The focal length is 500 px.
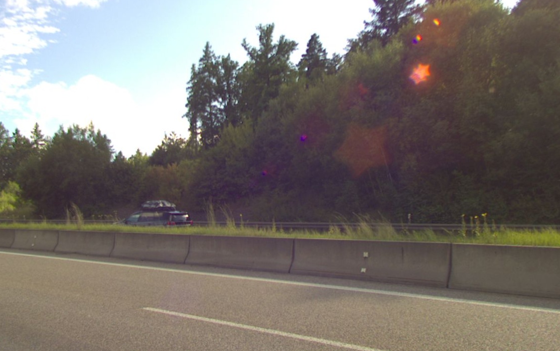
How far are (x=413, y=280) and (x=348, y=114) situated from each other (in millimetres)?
26343

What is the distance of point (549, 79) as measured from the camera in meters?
29.6

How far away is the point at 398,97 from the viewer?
110 feet

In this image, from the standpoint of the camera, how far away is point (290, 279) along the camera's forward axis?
35.2ft

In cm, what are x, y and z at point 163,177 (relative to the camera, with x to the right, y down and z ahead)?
(-1163, 19, 4909)

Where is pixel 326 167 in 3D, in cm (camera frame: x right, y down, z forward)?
(318, -53, 3613)

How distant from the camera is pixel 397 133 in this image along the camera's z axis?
31.8 meters

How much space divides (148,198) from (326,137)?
25268mm

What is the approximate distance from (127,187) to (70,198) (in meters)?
10.8

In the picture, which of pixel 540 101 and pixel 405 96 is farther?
pixel 405 96

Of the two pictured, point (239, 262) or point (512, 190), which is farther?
point (512, 190)

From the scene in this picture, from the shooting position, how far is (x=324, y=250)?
11.3 meters

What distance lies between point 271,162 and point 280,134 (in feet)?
8.09

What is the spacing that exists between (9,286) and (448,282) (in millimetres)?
8659

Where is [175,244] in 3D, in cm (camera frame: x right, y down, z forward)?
(-299, 191, 1407)

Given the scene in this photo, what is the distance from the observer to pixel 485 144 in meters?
29.9

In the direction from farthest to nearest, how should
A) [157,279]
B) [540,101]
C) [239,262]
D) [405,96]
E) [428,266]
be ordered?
[405,96]
[540,101]
[239,262]
[157,279]
[428,266]

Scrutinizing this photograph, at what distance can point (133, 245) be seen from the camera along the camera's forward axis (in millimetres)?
15126

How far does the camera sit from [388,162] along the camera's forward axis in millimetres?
34762

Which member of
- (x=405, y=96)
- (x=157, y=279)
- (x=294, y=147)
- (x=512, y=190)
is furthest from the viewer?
(x=294, y=147)

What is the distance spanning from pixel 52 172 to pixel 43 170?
237 cm

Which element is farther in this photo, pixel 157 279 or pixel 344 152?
pixel 344 152

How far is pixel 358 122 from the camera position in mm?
33685
